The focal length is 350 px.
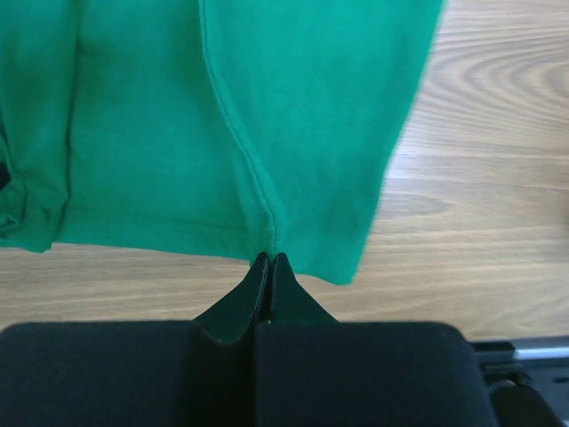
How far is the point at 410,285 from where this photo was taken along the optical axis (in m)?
0.237

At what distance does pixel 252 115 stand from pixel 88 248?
0.119m

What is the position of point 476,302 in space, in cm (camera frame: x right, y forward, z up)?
(13.9, 25.3, -6.4)

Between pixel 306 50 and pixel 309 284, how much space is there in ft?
0.450

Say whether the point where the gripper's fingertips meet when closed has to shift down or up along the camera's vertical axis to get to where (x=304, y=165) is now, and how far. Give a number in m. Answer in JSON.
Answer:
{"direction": "up", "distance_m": 0.047}

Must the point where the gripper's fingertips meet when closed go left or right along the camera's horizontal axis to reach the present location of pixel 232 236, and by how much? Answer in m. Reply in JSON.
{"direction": "left", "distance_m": 0.025}

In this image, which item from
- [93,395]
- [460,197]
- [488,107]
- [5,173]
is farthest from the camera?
[460,197]

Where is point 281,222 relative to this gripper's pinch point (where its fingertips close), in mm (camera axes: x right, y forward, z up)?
(3, 50, 15)

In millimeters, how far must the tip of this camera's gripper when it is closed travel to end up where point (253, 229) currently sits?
52

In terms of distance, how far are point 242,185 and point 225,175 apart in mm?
10

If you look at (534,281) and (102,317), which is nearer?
(102,317)

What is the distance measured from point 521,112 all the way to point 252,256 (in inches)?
6.84

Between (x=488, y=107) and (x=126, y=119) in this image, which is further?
(x=488, y=107)

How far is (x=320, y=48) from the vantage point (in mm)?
168

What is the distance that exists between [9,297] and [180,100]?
0.511 ft

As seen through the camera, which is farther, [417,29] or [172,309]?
[172,309]

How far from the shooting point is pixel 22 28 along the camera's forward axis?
14.8 centimetres

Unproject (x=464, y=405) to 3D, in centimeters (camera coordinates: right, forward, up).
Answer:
(1.5, 2.9, -1.6)

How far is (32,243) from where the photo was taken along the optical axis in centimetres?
17.8

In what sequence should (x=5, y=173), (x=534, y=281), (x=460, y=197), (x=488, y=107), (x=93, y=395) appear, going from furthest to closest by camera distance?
1. (x=534, y=281)
2. (x=460, y=197)
3. (x=488, y=107)
4. (x=5, y=173)
5. (x=93, y=395)

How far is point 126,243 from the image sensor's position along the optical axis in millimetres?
194

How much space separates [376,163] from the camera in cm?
19.5

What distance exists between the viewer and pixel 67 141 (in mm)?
170

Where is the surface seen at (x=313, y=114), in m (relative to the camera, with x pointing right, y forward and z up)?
(0.014, 0.181, 0.052)

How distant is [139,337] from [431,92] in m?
0.192

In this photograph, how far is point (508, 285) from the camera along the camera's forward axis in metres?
0.249

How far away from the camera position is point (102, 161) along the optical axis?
17.4 cm
